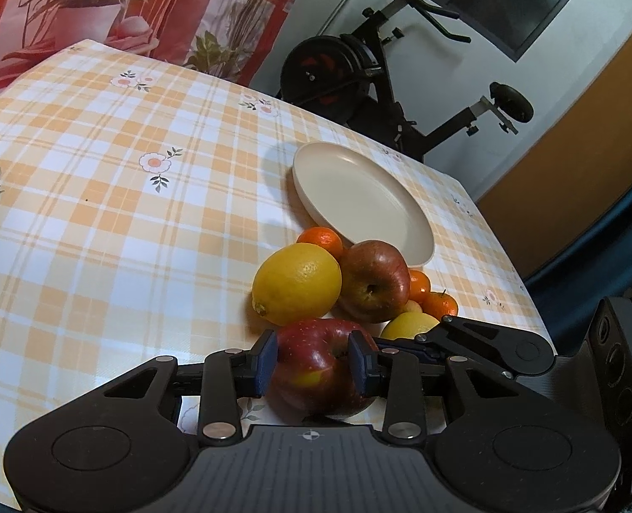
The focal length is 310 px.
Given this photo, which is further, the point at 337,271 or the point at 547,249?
the point at 547,249

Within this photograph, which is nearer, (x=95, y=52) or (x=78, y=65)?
(x=78, y=65)

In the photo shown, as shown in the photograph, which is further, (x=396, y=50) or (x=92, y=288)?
(x=396, y=50)

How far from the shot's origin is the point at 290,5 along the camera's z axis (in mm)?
788

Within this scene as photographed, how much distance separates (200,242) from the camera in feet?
0.76

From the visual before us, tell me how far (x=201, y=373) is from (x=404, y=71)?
1.68 meters

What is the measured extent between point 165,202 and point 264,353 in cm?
17.9

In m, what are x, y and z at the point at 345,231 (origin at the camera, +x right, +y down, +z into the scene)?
(0.030, -0.026, 0.325)

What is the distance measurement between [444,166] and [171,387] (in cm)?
161.8

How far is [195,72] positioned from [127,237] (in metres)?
0.36

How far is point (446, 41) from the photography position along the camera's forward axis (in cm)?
117.5

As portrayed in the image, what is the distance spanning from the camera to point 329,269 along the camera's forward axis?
0.683 feet

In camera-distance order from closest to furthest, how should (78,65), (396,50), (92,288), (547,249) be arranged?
(92,288)
(78,65)
(547,249)
(396,50)

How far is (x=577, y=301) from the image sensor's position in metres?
0.59

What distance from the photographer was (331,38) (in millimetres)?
1202

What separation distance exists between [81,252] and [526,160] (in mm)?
1059

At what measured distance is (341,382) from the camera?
0.465 ft

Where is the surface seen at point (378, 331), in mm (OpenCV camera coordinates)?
(56, 67, 270)

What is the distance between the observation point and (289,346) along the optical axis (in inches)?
6.01

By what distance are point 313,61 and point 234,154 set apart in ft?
4.19

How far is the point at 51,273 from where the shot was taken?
149mm

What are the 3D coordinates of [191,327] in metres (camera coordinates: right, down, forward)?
(-0.080, 0.045, 0.187)

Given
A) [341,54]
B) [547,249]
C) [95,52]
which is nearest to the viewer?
[95,52]
